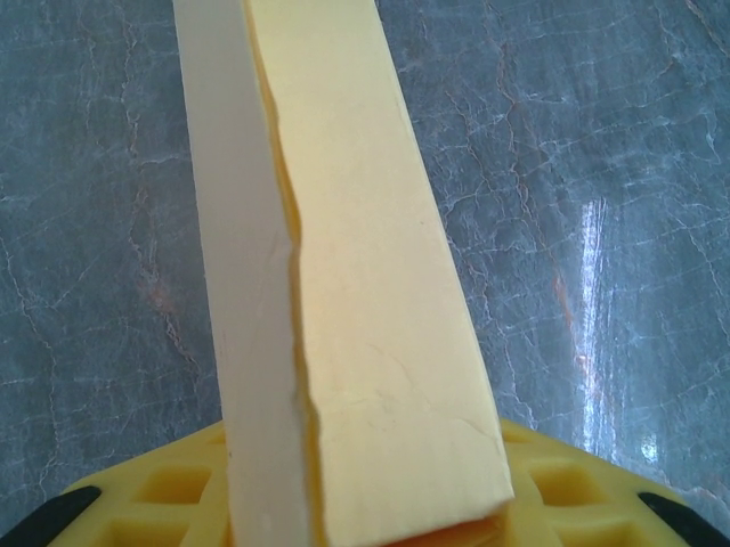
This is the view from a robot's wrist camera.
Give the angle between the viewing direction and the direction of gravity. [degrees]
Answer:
11
